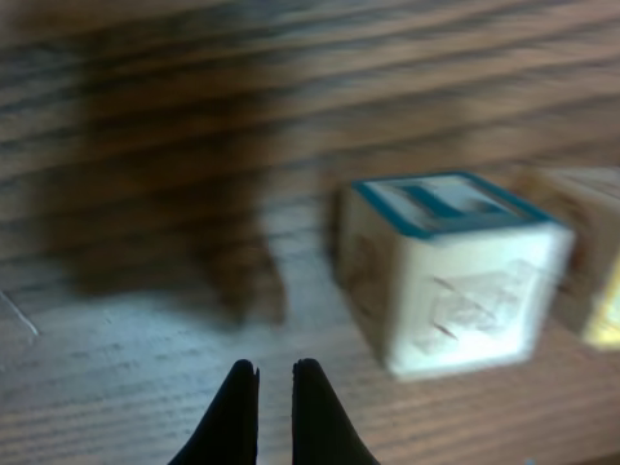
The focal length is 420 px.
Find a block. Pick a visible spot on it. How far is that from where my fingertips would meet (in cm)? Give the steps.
Where the fingertips would meet: pixel (265, 382), depth ≈ 9.5 cm
Block: pixel (454, 251), depth ≈ 7.0 cm
Forward = object depth − fingertip depth = 7.0 − 9.5 = -2.5 cm
Right of the fingertips ≈ 3.2 cm
Down from the fingertips ≈ -3.1 cm
Total distance = √(forward² + right² + down²) = √((-2.5)² + 3.2² + (-3.1)²) = 5.1 cm
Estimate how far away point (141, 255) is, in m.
0.092
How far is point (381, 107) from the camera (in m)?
0.087
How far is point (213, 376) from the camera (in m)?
0.111
